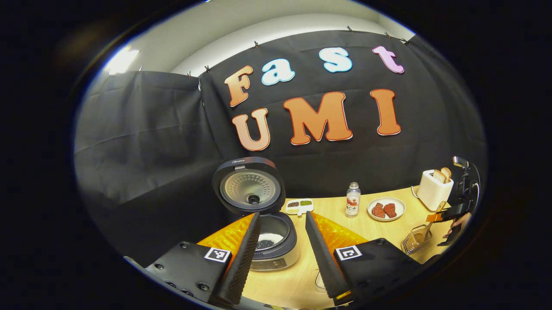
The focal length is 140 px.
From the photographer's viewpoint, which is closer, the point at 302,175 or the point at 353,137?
the point at 353,137

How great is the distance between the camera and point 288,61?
689 millimetres

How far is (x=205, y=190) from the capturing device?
2.967ft

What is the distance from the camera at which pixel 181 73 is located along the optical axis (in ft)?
2.810

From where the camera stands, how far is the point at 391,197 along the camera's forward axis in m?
0.510

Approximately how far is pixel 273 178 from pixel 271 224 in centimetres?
21.8

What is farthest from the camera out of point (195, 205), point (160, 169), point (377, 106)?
point (195, 205)

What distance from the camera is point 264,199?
0.477 meters

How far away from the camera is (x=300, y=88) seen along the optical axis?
719mm

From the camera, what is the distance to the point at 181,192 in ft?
2.367

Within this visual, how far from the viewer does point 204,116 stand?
1057mm

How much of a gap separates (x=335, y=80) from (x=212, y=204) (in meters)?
1.276

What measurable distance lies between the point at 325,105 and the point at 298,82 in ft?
0.783

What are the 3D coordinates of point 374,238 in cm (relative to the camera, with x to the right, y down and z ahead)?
(36.9, 35.3, 33.0)

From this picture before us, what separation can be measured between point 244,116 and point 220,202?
0.798m

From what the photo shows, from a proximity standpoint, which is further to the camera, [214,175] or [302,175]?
[302,175]

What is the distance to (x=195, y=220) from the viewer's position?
0.750 m

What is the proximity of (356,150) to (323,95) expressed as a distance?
39.5cm

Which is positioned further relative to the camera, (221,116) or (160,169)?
(221,116)

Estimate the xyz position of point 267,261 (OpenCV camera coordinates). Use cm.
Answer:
(-2.8, 32.9, 27.6)

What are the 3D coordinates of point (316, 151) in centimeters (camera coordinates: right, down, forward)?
(23.1, -3.7, 78.9)

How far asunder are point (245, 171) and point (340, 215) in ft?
1.739

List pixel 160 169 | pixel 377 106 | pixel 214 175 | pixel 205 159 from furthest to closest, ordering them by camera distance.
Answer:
pixel 205 159
pixel 160 169
pixel 377 106
pixel 214 175
